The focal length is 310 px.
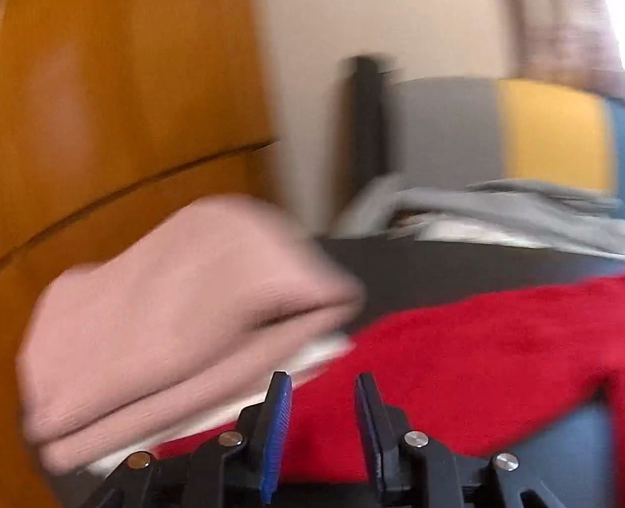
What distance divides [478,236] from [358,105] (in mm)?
583

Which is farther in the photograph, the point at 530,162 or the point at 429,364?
the point at 530,162

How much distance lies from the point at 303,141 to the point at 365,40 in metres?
0.49

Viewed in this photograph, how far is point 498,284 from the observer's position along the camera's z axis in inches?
12.10

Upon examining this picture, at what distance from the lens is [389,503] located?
0.06 m

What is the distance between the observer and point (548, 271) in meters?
0.32

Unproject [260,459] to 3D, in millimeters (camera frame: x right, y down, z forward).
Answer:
(-14, 52, 65)

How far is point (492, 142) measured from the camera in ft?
2.62

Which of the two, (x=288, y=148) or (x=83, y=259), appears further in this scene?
(x=288, y=148)

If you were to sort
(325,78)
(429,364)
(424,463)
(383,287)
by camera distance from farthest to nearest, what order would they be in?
(325,78)
(383,287)
(429,364)
(424,463)

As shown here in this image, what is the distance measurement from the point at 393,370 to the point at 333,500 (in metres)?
0.10

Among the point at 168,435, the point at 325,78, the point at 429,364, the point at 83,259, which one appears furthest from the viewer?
the point at 325,78

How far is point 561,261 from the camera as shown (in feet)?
1.09

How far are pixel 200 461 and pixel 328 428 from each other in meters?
0.12

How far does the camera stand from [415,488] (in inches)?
2.13

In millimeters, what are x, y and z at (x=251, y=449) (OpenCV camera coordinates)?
(-17, 51, 68)

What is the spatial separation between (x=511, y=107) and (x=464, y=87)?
164 mm

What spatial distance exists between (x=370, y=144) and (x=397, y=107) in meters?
0.16

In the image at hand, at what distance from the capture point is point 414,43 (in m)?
0.91

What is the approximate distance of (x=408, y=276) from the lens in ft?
1.14

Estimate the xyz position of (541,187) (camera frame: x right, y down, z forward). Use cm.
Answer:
(65.3, -21.8, 68.9)

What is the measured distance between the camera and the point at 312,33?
98.2 cm
